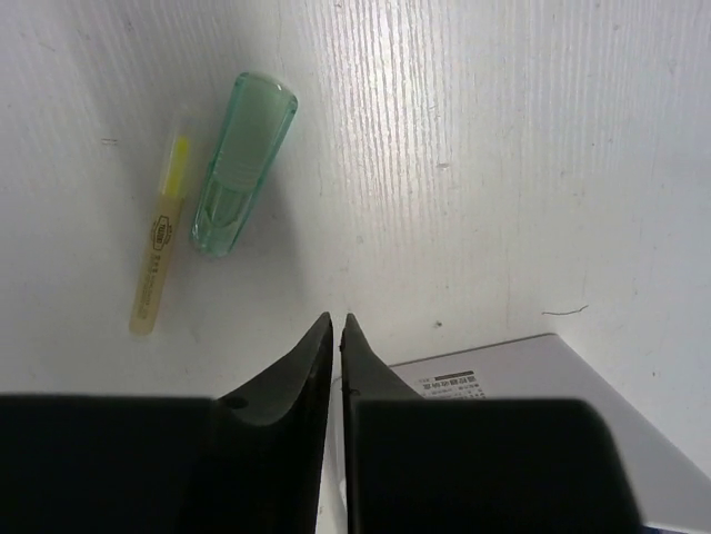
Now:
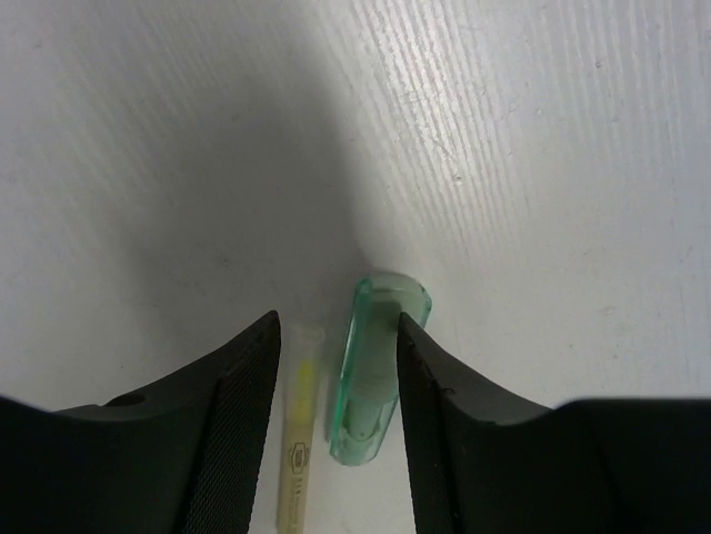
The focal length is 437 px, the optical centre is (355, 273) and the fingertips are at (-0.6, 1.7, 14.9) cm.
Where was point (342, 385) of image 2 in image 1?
[211, 168]
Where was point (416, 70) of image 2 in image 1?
out of view
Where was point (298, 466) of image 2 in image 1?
[159, 242]
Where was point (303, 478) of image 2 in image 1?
[162, 257]
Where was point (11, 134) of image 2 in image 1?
out of view
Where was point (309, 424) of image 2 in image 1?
[177, 200]
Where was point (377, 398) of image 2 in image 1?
[239, 186]
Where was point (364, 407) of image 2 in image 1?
[227, 193]
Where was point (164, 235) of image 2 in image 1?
out of view
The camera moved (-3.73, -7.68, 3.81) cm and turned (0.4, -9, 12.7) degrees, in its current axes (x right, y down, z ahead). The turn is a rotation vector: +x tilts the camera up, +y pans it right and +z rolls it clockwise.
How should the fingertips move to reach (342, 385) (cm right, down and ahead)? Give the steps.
In image 1: (211, 168)
Lens distortion: small
Without the rotation = (211, 168) rotated by (-0.4, 9, -12.7) degrees = (265, 201)
Disparity in y = 201 - 385 = -184 px
Pixels from centre = 201 - 273 = -72 px
Depth = (focal length * move down - pixels from centre * move ahead) / disparity = (437 * (-7.68) - (-72) * 3.81) / (-184) = (-3356.16 - (-274.32)) / (-184) = -3081.84 / (-184) = 16.7 cm
Right of the camera = (x - centre x) * depth / focal length = (342 - 355) * 16.7 / 437 = -0.5 cm
Down from the camera = (y - centre y) * depth / focal length = (385 - 273) * 16.7 / 437 = 4.3 cm
From the fingertips = (right, down, depth) - fingertips = (-0.5, 4.3, 16.7) - (-0.6, 1.7, 14.9) = (0.1, 2.6, 1.8) cm
Would the fingertips close on that exact spot? no
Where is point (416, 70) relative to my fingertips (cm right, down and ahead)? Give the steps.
In image 1: out of view, so can't triangulate
Depth ≈ 13.1 cm
Right of the camera = (x - centre x) * depth / focal length = (416 - 355) * 13.1 / 437 = 1.8 cm
Down from the camera = (y - centre y) * depth / focal length = (70 - 273) * 13.1 / 437 = -6.1 cm
From the fingertips = (right, down, depth) - fingertips = (1.8, -6.1, 13.1) - (-0.6, 1.7, 14.9) = (2.4, -7.8, -1.8) cm
Would the fingertips close on that exact spot? no
